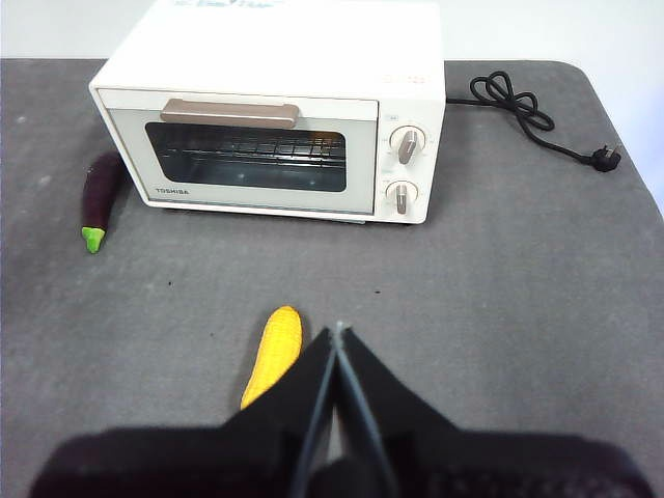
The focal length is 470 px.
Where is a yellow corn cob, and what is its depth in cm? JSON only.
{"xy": [273, 355], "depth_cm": 45.0}
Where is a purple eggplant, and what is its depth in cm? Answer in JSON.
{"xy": [99, 198], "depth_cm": 61.0}
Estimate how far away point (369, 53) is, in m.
0.503
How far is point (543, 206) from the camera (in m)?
0.639
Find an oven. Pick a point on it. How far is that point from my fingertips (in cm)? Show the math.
Where the fingertips would meet: at (339, 337), depth ≈ 13.4 cm
Oven: at (258, 94), depth ≈ 46.2 cm
Forward = object depth - fingertip depth = 46.2 - 13.4 = 32.8 cm
Right of the fingertips ≈ -8.0 cm
Down from the fingertips ≈ -17.6 cm
Total distance = √(forward² + right² + down²) = √(32.8² + (-8.0)² + (-17.6)²) = 38.1 cm
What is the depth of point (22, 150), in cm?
71.7
